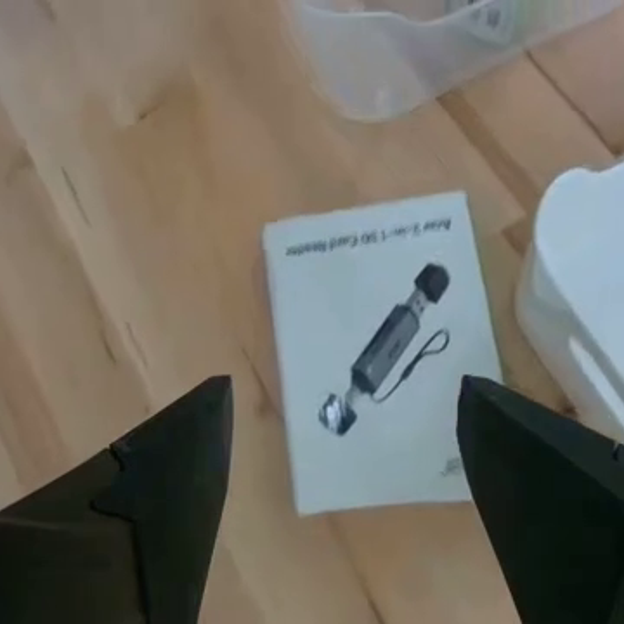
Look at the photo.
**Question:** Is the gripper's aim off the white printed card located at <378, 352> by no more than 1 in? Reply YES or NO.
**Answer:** NO

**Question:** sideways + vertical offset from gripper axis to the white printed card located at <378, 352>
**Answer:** You'd move 19 mm right and 36 mm down.

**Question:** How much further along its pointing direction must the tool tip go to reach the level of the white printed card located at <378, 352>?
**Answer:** Something like 104 mm.

